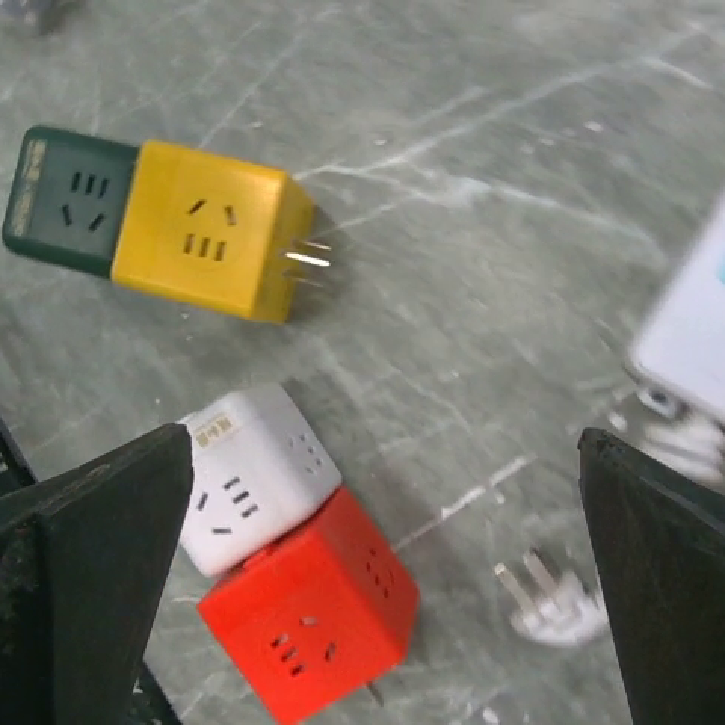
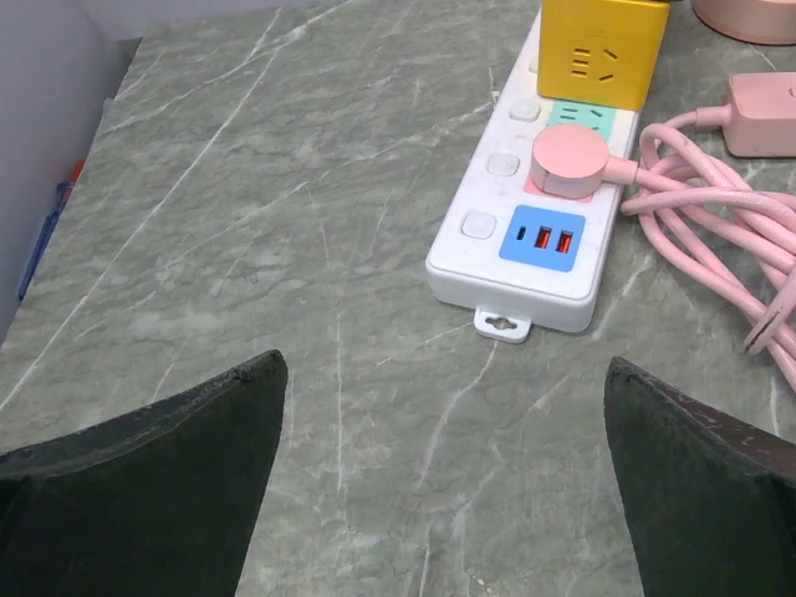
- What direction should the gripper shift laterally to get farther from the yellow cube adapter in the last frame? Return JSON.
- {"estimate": "left"}
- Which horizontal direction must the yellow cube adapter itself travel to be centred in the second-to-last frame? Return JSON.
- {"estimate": "right"}
